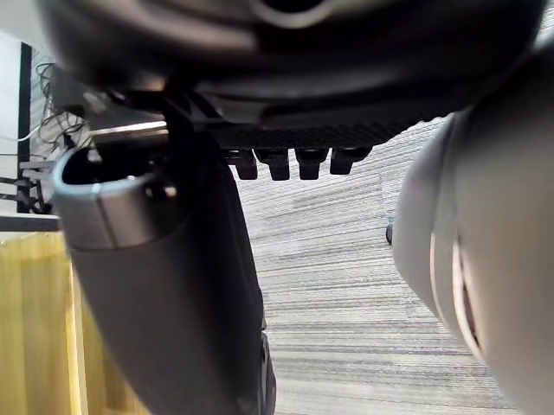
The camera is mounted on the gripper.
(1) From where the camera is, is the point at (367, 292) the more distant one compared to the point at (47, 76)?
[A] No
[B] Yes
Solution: [A] No
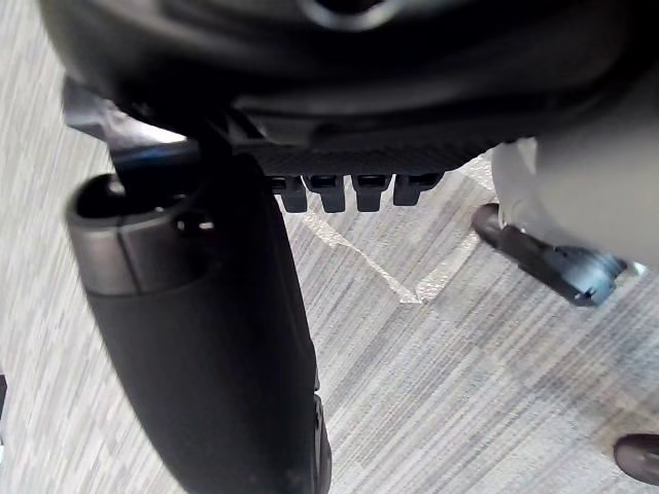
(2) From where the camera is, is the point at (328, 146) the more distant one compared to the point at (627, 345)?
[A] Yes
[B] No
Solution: [B] No
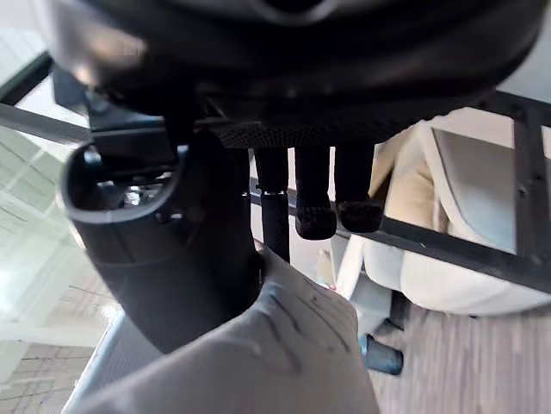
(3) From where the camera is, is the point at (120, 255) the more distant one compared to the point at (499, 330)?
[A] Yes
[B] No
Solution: [B] No
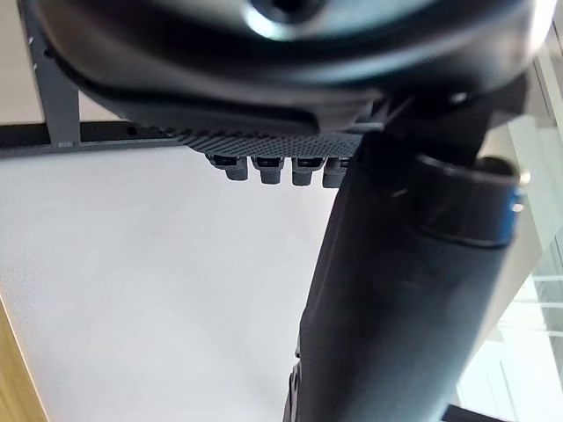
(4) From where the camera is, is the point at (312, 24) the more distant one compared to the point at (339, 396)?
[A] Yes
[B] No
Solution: [B] No
